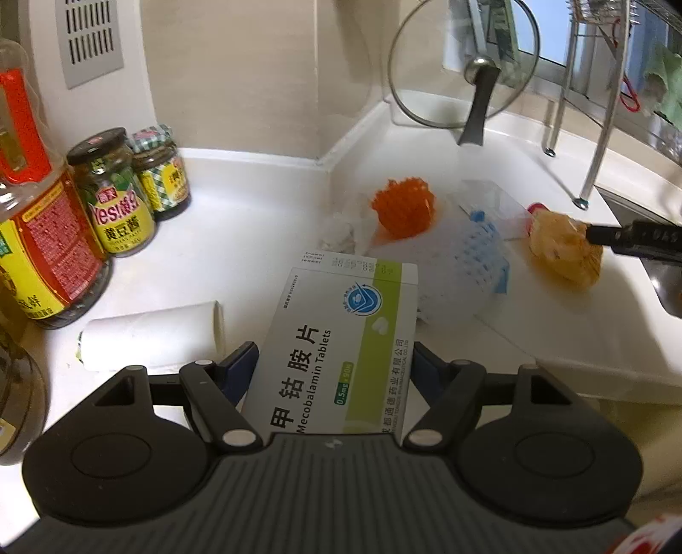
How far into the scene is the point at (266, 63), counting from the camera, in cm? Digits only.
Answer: 24.7
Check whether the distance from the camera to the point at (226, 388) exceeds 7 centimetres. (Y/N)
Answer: Y
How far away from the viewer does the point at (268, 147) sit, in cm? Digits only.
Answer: 30.9
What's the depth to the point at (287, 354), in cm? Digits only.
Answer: 12.9
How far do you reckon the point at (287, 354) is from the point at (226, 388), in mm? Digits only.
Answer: 31
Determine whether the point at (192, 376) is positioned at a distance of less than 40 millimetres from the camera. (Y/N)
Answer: N
